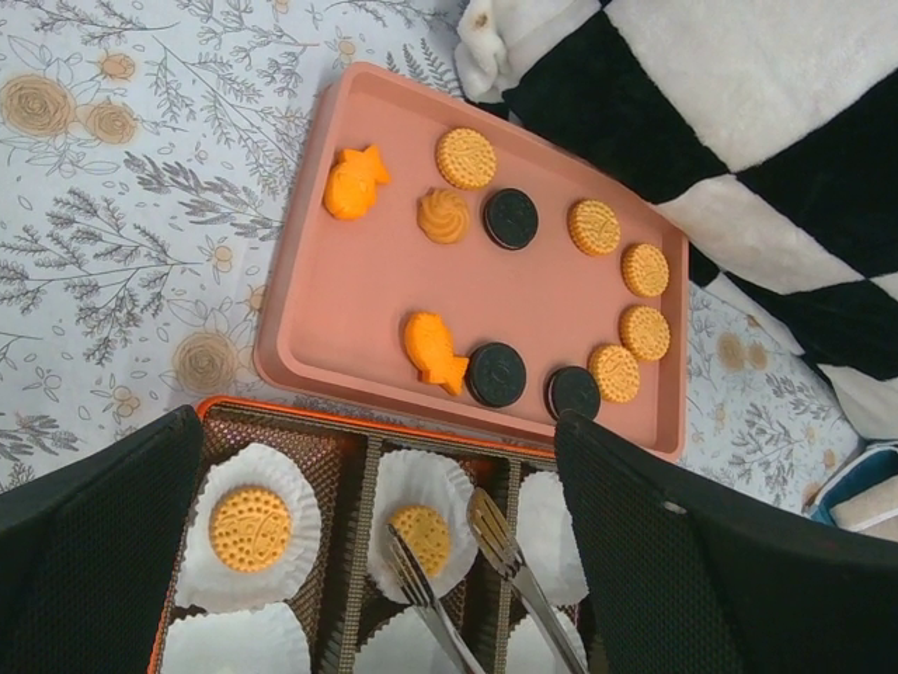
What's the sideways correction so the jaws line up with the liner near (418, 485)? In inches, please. right by 0.9in
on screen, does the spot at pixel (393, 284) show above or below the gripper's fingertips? above
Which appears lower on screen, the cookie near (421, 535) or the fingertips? the cookie near (421, 535)
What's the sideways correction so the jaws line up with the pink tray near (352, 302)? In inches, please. left by 0.9in
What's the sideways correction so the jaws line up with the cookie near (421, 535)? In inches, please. right by 1.0in
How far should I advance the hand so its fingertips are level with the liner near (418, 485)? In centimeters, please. 10.9cm
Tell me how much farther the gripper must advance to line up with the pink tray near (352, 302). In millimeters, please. 199mm
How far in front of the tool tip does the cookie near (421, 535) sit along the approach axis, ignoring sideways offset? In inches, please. 3.0in
